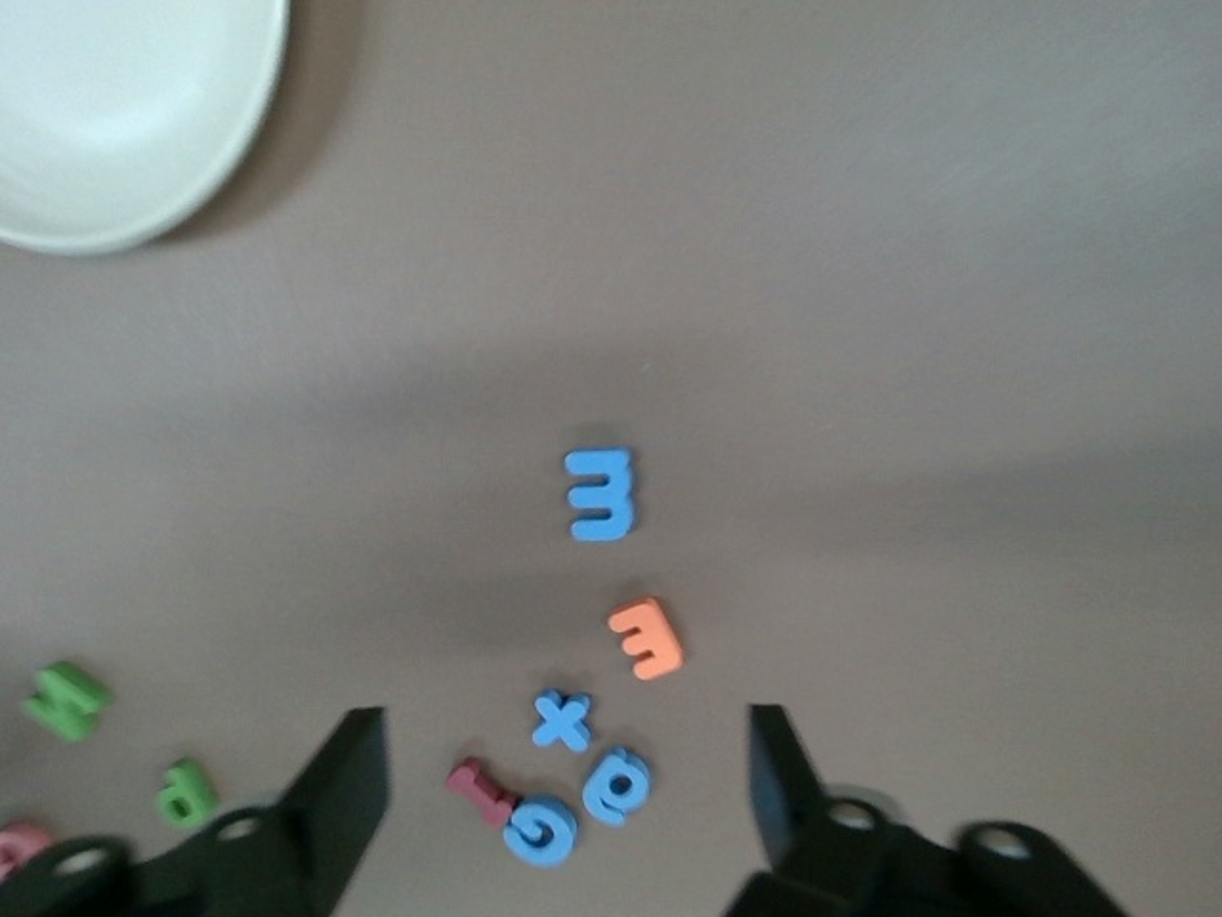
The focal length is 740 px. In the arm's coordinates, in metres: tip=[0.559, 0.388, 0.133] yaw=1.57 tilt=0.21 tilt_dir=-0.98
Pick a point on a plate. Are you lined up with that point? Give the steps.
Plate: pixel (134, 100)
Where the gripper would land: (645, 530)
Error right in the picture ~ -0.192 m
Error up in the picture ~ 0.166 m
Picture right, in the arm's axes = (cos(yaw), sin(yaw)) = (cos(1.57), sin(1.57)) = (0.001, 1.000)
Picture up, in the arm's axes = (-sin(yaw), cos(yaw)) = (-1.000, 0.001)
Move = error right * picture right + error up * picture up = -0.192 * (0.001, 1.000) + 0.166 * (-1.000, 0.001) = (-0.166, -0.192) m
Goal = tip + move = (0.559, 0.388) + (-0.166, -0.192) = (0.393, 0.196) m
Distance to move = sqrt((-0.166)**2 + (-0.192)**2) = 0.254 m
Lined up (within 0.02 m)? 0.254 >= 0.02, so no
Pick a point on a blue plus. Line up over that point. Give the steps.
Blue plus: pixel (562, 715)
Where the gripper would land: (645, 530)
Error right in the picture ~ -0.036 m
Error up in the picture ~ -0.083 m
Picture right, in the arm's axes = (cos(yaw), sin(yaw)) = (cos(1.57), sin(1.57)) = (0.001, 1.000)
Picture up, in the arm's axes = (-sin(yaw), cos(yaw)) = (-1.000, 0.001)
Move = error right * picture right + error up * picture up = -0.036 * (0.001, 1.000) + (-0.083) * (-1.000, 0.001) = (0.083, -0.036) m
Goal = tip + move = (0.559, 0.388) + (0.083, -0.036) = (0.642, 0.352) m
Distance to move = sqrt(0.083**2 + (-0.036)**2) = 0.090 m
Already lined up (within 0.02 m)? 0.090 >= 0.02, so no
